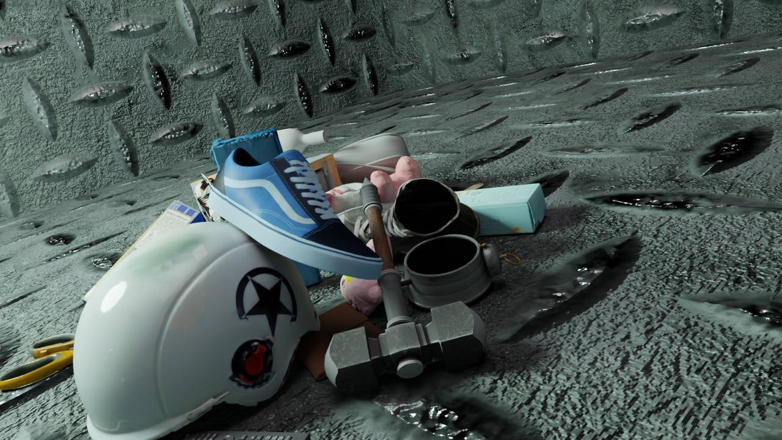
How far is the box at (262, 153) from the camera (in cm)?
76.6
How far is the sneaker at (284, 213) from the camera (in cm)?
59.5
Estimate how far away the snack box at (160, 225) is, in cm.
86.5
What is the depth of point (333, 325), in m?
0.62
